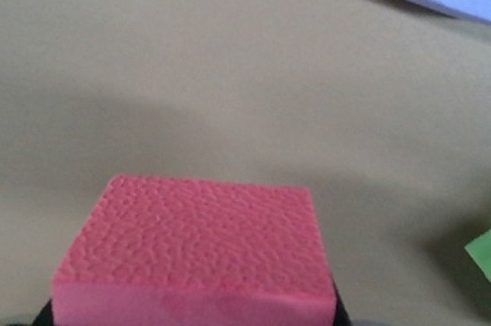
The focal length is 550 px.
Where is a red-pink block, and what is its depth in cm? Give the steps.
Pixel: (196, 294)
Edge pixels: (54, 303), (335, 303)
Span in pixels = 335 - 54 = 281 px
True span ≈ 5.9 cm
Depth = focal length × true span / span in pixels = 550 × 5.9 / 281 = 11.5 cm
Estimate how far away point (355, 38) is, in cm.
26.0
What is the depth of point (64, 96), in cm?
27.6
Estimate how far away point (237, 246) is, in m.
0.129
